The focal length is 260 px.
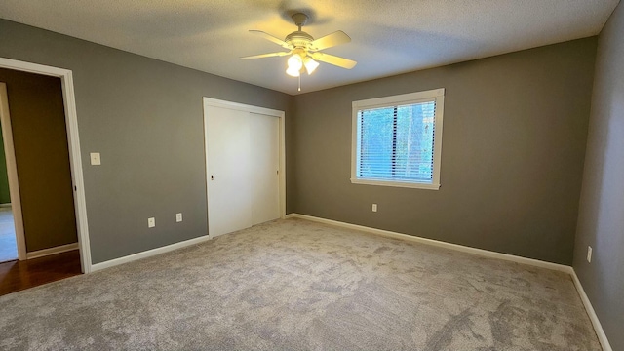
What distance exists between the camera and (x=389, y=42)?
101 inches

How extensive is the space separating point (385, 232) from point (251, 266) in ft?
6.93

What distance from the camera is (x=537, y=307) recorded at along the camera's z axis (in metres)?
2.05

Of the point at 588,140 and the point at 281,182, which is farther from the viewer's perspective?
the point at 281,182

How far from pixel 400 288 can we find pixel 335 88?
319 cm

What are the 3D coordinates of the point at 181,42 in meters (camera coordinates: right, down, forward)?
(-1.32, -1.35, 2.60)

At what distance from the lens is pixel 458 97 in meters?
3.18

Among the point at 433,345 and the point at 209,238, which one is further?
the point at 209,238

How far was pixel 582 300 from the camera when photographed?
2.13 metres

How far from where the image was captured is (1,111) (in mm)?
2914

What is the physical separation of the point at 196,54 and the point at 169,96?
69cm

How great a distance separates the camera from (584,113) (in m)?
2.49

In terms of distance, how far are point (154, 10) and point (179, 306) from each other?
2.36 metres

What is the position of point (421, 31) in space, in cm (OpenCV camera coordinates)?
(100, -131, 234)

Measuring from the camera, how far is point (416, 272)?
2.68 metres

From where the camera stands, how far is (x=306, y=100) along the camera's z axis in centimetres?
469

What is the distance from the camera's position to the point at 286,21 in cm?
219

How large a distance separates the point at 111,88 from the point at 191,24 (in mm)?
1277

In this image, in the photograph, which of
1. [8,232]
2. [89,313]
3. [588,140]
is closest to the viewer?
[89,313]

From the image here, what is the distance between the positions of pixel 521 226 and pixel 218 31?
3759 mm

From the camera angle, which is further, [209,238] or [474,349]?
[209,238]

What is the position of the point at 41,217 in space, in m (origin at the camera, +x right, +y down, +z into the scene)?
(-3.38, 0.53, 3.21)

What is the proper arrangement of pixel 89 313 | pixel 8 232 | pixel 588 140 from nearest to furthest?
pixel 89 313
pixel 588 140
pixel 8 232
